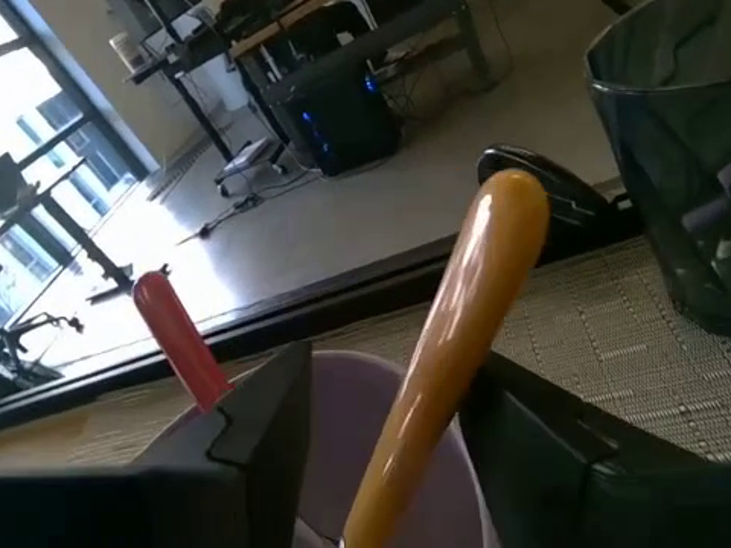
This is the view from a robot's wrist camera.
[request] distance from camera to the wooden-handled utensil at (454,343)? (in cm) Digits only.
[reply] 8
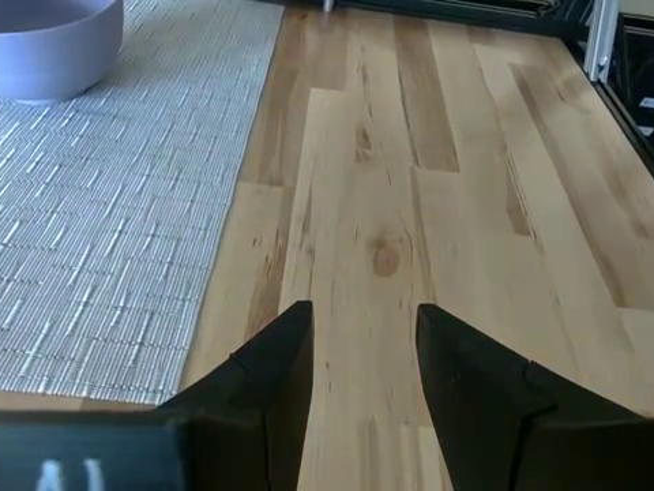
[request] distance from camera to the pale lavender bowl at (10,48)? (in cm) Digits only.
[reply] 29
